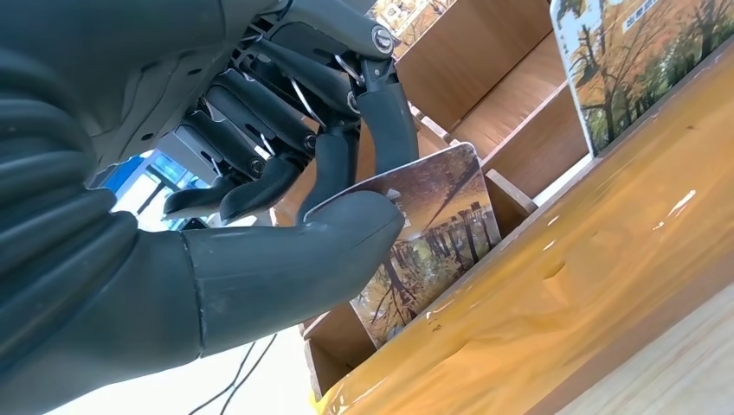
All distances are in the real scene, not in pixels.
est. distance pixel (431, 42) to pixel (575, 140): 4.3 in
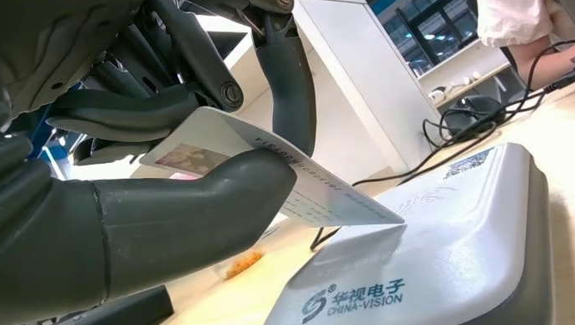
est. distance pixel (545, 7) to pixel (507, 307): 30.4 in
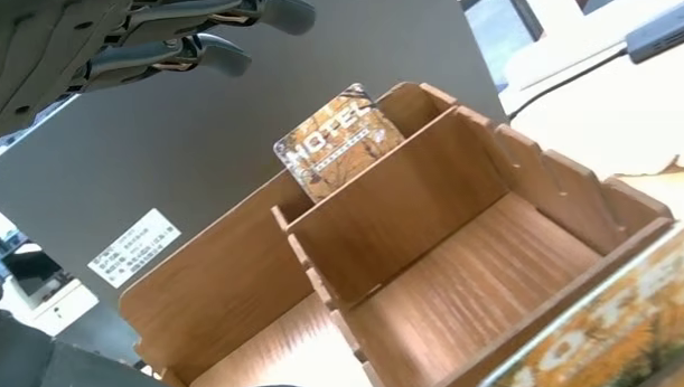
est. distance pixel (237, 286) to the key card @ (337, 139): 3.5 in
